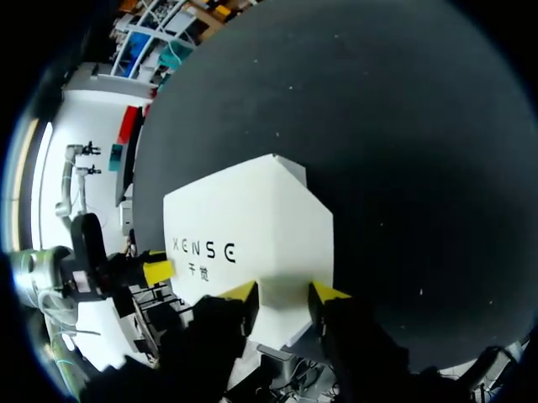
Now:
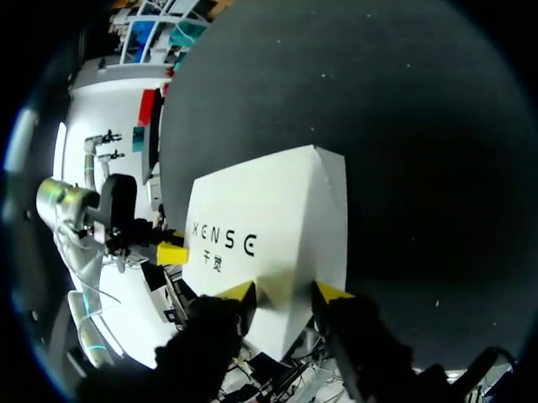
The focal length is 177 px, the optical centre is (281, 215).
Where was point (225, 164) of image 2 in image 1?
[195, 180]
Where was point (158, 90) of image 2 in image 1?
[140, 109]
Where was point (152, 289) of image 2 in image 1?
[121, 315]
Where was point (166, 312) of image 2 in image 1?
[136, 342]
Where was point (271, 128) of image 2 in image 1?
[241, 143]
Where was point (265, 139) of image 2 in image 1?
[234, 153]
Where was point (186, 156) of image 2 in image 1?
[159, 175]
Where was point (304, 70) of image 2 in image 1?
[275, 89]
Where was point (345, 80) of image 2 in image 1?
[311, 95]
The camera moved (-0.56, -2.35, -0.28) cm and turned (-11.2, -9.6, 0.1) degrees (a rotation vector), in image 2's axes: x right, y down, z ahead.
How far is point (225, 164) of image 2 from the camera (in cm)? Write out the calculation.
In image 1: (195, 180)
Lens distortion: too large to triangulate
Estimated depth ≈ 23.9 cm
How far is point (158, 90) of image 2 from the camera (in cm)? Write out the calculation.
In image 1: (140, 109)
Lens distortion: too large to triangulate
Estimated depth ≈ 86.6 cm
